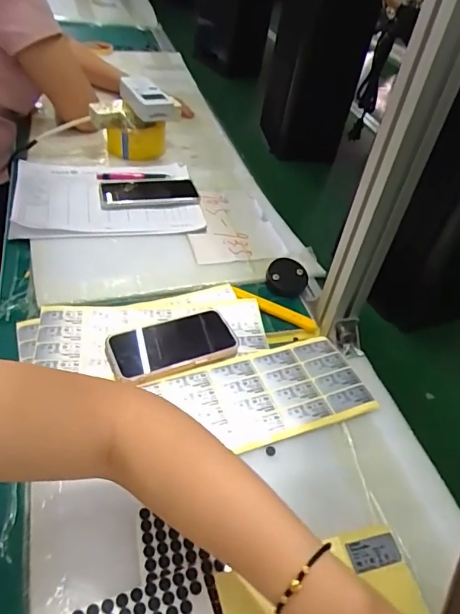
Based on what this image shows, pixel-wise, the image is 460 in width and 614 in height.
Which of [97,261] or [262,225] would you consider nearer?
[97,261]

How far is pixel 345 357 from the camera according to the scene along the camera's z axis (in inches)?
23.33

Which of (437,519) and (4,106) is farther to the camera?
(4,106)

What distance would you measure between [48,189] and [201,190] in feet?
0.850

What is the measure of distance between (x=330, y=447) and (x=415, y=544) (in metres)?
0.117

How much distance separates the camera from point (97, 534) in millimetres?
416

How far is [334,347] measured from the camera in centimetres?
60.7

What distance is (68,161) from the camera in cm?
88.4

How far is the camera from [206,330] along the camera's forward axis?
1.981 ft

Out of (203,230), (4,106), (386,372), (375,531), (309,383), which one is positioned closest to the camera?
(375,531)

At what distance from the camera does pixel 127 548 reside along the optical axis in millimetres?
409

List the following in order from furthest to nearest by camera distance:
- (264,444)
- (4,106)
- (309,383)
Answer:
(4,106) → (309,383) → (264,444)

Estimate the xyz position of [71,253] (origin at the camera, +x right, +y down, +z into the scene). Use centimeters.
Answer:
(-22.8, -7.6, 68.2)

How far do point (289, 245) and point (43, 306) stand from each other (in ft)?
1.233

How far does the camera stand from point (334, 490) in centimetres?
46.1

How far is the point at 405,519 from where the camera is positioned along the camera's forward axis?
471 millimetres

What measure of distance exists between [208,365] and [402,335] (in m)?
0.285

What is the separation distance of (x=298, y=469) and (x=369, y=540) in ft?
0.294

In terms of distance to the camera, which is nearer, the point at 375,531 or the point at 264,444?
the point at 375,531

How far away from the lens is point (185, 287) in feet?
2.153

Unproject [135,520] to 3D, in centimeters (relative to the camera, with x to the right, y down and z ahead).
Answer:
(-8.5, 19.1, 42.6)

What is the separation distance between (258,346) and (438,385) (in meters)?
0.228

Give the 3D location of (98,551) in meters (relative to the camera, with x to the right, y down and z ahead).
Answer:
(-0.112, 0.208, 0.406)
